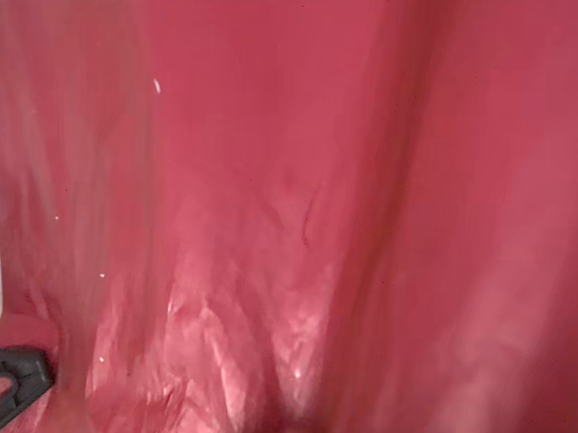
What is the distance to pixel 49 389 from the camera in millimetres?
180

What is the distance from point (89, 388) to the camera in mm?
159

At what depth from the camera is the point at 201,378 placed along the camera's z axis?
0.370 feet

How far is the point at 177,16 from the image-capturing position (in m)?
0.095

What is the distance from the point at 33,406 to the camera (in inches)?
7.51

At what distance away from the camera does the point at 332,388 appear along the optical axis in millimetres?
87

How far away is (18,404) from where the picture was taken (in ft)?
0.570
